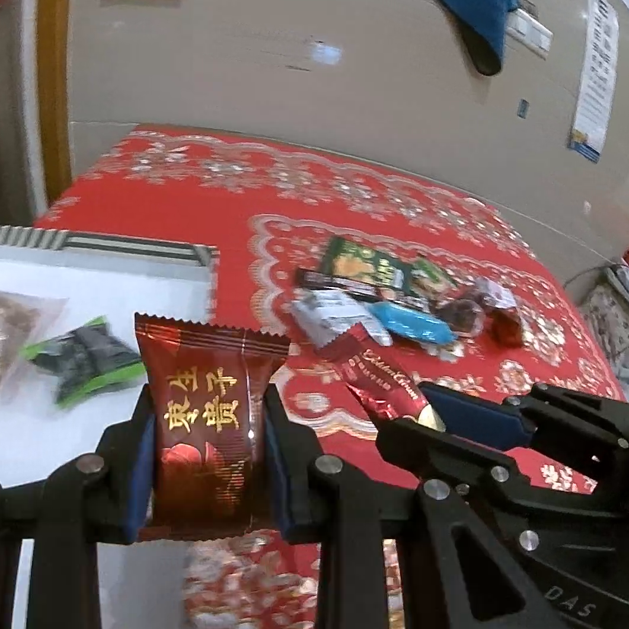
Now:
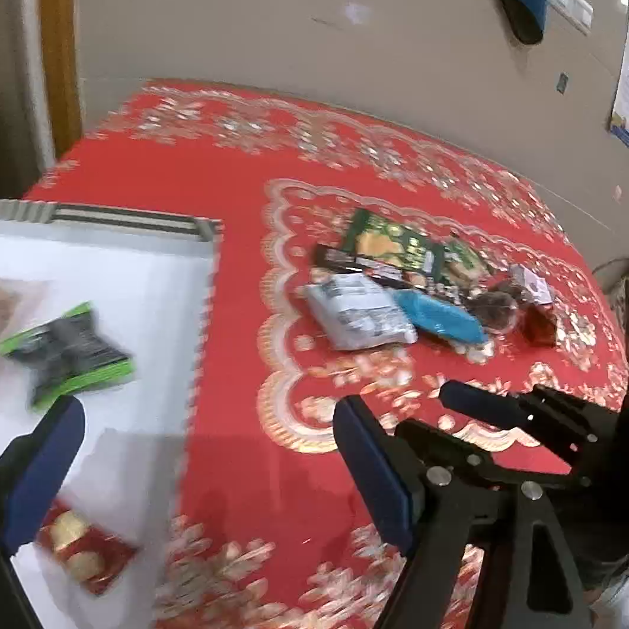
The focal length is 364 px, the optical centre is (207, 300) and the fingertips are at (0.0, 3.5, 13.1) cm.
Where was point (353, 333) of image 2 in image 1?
[334, 337]
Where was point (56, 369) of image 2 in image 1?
[82, 368]
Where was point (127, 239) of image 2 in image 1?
[133, 264]
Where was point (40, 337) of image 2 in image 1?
[65, 341]
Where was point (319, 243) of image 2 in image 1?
[300, 268]
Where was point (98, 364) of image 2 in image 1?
[119, 364]
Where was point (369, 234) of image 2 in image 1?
[344, 258]
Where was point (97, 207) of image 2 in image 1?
[104, 235]
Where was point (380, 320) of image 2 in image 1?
[358, 326]
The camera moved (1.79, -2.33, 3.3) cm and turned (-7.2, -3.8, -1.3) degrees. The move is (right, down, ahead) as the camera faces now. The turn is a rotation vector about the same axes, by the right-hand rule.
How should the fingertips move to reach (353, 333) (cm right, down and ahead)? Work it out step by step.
In image 1: (334, 337)
Lens distortion: small
Corrected for the turn = (334, 337) rotated by (7.2, 3.8, 1.3) degrees = (361, 295)
Shift in y = 295 - 333 = -38 px
Pixels from centre = 295 - 300 = -5 px
Depth = (focal length * move down - pixels from centre * move ahead) / shift = (364 * (-2.33) - (-5) * 3.3) / (-38) = (-848.12 - (-16.5)) / (-38) = -831.62 / (-38) = 21.9 cm
Right of the camera: about 9.3 cm
Down from the camera: about 2.1 cm
Offset = (right, down, depth) - fingertips = (9.3, 2.1, 21.9) - (0.0, 3.5, 13.1) = (9.3, -1.4, 8.8) cm
Between the fingers? no
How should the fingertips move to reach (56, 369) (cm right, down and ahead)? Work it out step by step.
In image 1: (82, 368)
Lens distortion: small
Corrected for the turn = (82, 368) rotated by (7.2, 3.8, 1.3) degrees = (109, 318)
Shift in x = 109 - 56 = 53 px
Pixels from centre = 109 - 207 = -98 px
Depth = (focal length * move right - pixels from centre * move ahead) / shift = (364 * 1.79 - (-98) * 3.3) / 53 = (651.56 - (-323.4)) / 53 = 974.96 / 53 = 18.4 cm
Right of the camera: about -8.2 cm
Down from the camera: about 3.8 cm
Offset = (right, down, depth) - fingertips = (-8.2, 3.8, 18.4) - (0.0, 3.5, 13.1) = (-8.2, 0.3, 5.3) cm
Between the fingers? no
